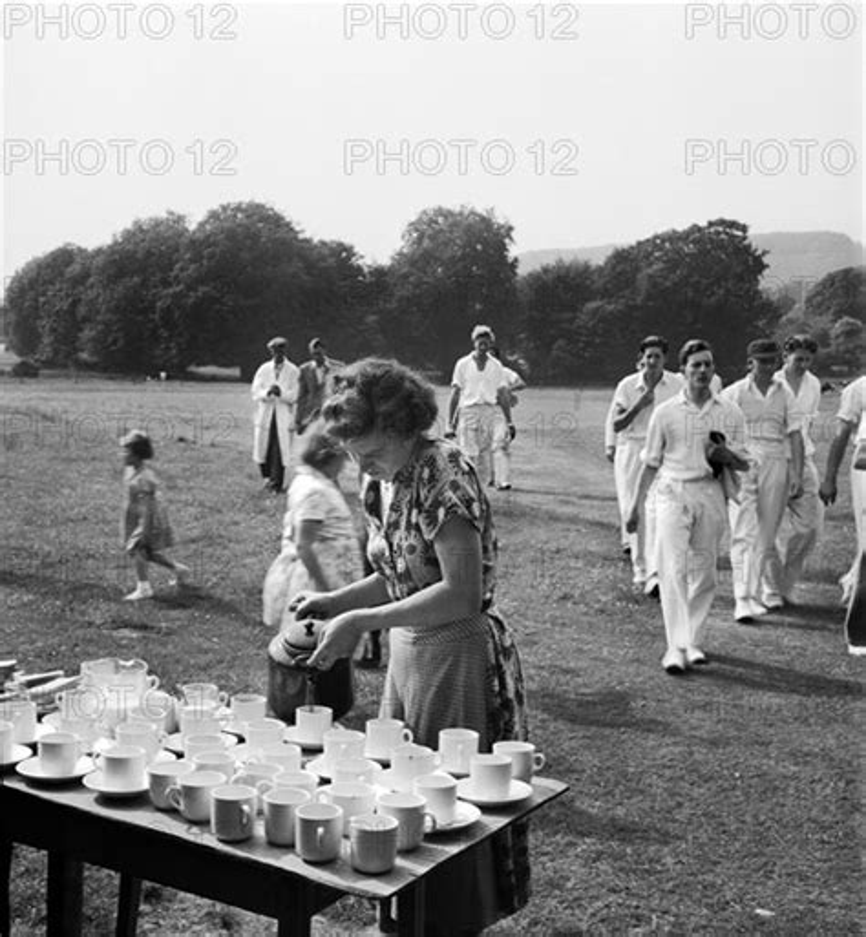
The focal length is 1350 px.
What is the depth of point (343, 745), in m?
2.865
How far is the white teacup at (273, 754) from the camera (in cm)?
281.6
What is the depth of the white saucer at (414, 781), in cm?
272.1
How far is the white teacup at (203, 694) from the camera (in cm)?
323.4
